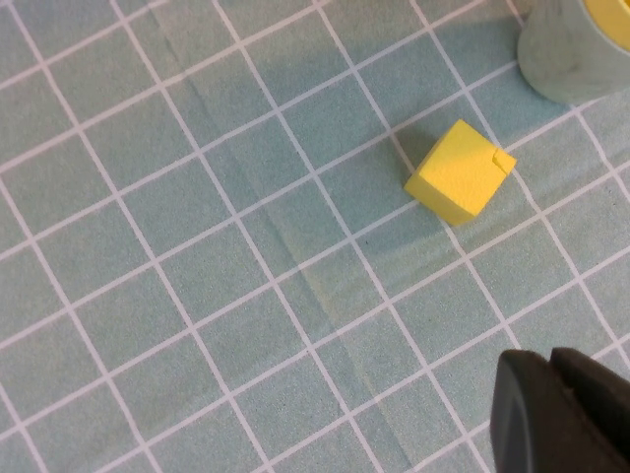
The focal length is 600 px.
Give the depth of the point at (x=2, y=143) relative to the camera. 32.3 centimeters
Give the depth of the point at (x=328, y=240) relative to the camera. 32.5 centimeters
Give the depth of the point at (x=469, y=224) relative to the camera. 33.1 centimeters
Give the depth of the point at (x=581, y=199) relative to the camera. 33.7 centimeters
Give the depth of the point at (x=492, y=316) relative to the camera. 32.6 centimeters
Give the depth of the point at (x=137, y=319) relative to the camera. 31.5 centimeters
